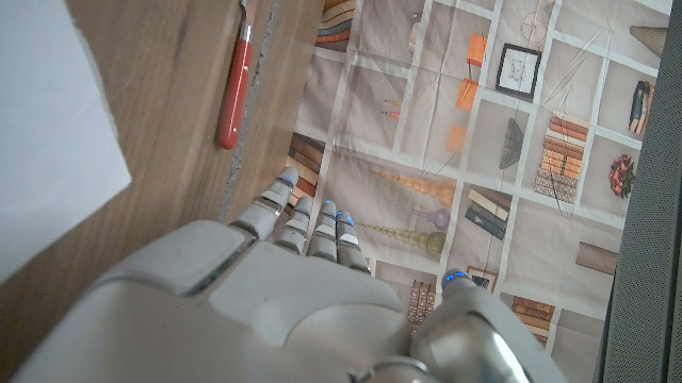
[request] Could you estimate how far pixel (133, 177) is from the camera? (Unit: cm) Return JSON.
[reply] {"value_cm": 13.2}
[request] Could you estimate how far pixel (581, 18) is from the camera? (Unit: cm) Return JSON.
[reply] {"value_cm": 56.3}
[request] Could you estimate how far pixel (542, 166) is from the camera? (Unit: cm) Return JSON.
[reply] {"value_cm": 56.3}
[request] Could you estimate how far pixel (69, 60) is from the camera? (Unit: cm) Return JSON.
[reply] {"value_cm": 9.0}
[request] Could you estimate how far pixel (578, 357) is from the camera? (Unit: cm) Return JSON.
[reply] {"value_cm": 57.4}
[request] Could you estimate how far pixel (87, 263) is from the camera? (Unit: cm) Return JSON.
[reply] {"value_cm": 11.7}
